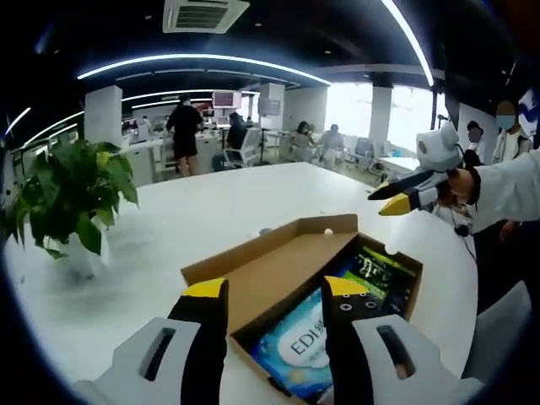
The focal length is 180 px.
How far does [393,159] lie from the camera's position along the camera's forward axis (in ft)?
7.336

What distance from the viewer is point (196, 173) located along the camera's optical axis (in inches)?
100.55

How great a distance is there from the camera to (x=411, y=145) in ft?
11.151

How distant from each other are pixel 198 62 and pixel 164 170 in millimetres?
2995

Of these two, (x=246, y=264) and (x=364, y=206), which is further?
(x=364, y=206)

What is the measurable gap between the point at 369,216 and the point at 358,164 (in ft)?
13.765

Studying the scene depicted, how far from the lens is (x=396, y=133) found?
3.692 meters

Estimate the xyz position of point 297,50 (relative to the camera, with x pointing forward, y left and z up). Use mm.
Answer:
(3007, -486, 3499)

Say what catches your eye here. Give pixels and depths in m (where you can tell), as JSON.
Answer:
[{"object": "big white table", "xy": [219, 211], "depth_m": 0.543}, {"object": "air vent", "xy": [205, 13]}]

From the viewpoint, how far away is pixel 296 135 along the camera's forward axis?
10.919ft

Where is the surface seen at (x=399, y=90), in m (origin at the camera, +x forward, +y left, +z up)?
(3.220, -3.296, 2.961)

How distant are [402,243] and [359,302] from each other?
496 millimetres

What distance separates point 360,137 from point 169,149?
4251mm

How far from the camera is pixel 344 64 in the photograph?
326.5 cm

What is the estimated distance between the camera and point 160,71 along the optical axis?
2.956 m

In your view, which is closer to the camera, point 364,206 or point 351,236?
point 351,236

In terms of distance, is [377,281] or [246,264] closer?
[377,281]

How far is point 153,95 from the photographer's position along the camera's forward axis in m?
4.273
